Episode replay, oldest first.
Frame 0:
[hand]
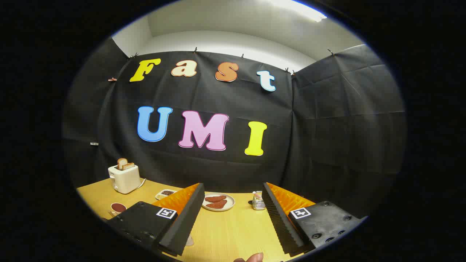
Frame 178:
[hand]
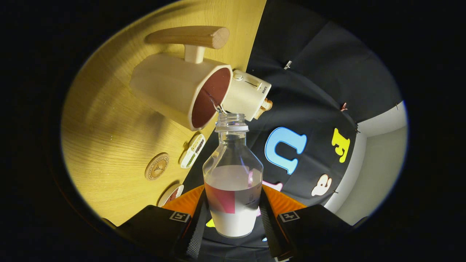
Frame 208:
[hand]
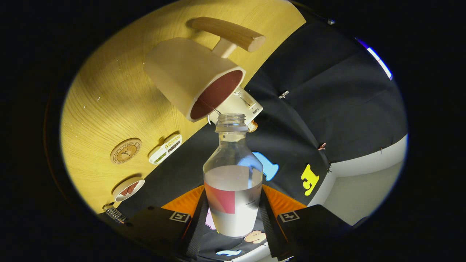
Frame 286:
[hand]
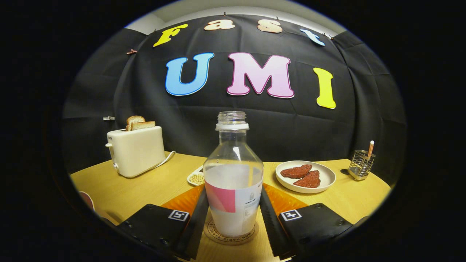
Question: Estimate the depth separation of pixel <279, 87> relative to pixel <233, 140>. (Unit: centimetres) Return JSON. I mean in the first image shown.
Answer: {"answer_cm": 13.2}

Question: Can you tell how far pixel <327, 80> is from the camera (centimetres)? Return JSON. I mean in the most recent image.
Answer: {"answer_cm": 47.6}

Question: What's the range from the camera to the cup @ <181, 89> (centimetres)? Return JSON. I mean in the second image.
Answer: {"answer_cm": 8.2}

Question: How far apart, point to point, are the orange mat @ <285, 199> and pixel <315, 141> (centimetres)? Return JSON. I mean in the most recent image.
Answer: {"answer_cm": 59.0}

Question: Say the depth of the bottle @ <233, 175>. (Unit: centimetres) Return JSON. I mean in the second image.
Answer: {"answer_cm": 9.8}

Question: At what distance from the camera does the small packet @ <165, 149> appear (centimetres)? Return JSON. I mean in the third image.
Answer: {"answer_cm": 33.6}

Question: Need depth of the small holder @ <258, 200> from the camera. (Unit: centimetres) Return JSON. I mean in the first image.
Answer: {"answer_cm": 50.1}

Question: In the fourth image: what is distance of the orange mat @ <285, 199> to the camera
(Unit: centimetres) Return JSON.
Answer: {"answer_cm": 9.3}

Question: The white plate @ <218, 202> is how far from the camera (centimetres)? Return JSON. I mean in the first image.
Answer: {"answer_cm": 54.5}

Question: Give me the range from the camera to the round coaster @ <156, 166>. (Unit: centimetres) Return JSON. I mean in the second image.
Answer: {"answer_cm": 23.4}

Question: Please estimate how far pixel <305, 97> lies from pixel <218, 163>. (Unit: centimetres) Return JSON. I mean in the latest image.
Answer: {"answer_cm": 61.4}

